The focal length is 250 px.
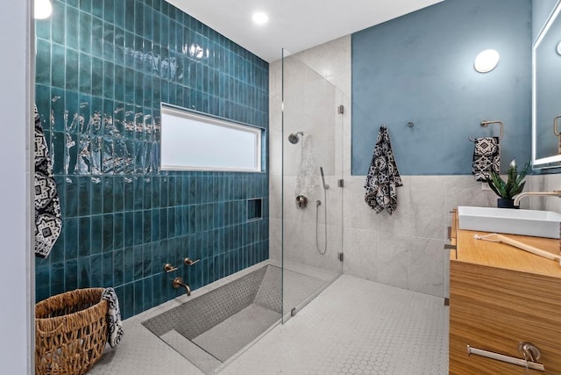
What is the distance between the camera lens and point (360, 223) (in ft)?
8.43

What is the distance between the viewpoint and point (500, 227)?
1.23 metres

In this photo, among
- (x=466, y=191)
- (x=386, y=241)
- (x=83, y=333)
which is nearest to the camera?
(x=83, y=333)

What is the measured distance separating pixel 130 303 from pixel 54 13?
6.39 feet

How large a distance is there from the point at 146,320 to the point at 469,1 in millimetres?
3504

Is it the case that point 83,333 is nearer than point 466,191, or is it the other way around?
point 83,333

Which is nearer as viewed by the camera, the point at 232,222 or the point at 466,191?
the point at 466,191

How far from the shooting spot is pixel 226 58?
2.64m

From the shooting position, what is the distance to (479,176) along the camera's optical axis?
1.92 m

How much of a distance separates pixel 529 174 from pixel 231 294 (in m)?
2.60

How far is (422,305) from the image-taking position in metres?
2.08

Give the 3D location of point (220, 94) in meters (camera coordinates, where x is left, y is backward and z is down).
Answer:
(0.61, -2.58, -0.94)

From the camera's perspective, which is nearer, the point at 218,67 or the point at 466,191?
the point at 466,191

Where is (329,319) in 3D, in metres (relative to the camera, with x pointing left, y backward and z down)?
(-0.36, -1.88, 0.98)

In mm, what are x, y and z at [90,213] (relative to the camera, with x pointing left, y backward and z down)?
(1254, -1678, 174)

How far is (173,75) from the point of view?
2.15m

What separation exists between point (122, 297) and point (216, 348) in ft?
2.53

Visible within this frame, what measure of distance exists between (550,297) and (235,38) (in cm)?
297

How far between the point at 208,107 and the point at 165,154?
2.05ft

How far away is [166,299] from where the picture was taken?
2.11 metres

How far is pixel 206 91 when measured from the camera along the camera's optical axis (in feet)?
7.98

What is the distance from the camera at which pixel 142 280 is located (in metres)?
1.95

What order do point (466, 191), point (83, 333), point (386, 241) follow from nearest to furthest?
point (83, 333), point (466, 191), point (386, 241)
